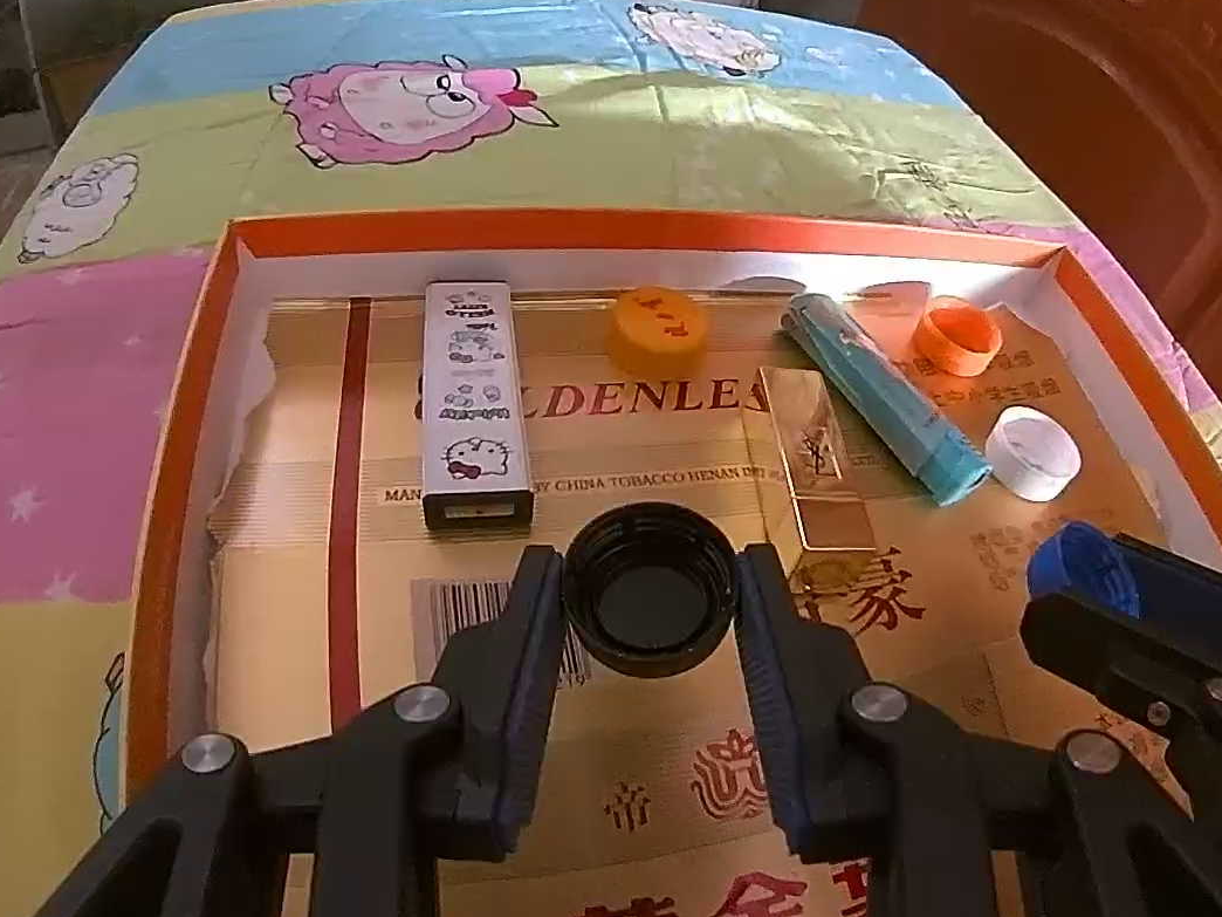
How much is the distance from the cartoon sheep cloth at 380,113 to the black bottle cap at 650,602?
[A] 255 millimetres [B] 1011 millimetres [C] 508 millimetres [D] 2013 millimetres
A

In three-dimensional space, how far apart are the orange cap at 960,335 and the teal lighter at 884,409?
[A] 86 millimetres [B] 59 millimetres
B

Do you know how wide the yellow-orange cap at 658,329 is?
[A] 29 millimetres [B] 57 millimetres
A

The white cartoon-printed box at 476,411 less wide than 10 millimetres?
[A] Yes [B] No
B

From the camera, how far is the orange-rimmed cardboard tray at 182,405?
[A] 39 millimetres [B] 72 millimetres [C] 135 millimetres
C

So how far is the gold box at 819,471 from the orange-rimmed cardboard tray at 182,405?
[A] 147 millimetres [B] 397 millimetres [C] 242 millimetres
A

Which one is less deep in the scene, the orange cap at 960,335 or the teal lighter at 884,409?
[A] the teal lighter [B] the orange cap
A

